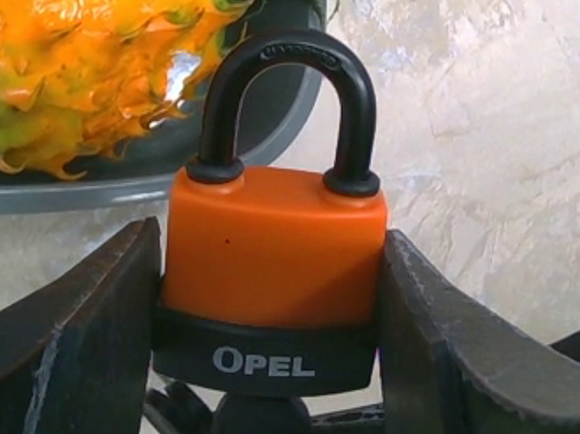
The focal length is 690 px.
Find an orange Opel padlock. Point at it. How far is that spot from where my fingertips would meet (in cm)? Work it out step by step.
Where the fingertips would meet: at (266, 242), depth ≈ 14.8 cm
Orange Opel padlock: at (276, 250), depth ≈ 12.7 cm
Ahead = object depth − fingertip depth = 12.7 − 14.8 = -2.1 cm
Right of the fingertips ≈ 0.3 cm
Down from the fingertips ≈ -0.2 cm
Total distance = √(ahead² + right² + down²) = √((-2.1)² + 0.3² + (-0.2)²) = 2.1 cm
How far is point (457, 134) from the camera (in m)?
0.39
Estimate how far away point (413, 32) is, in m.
0.38
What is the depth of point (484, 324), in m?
0.09
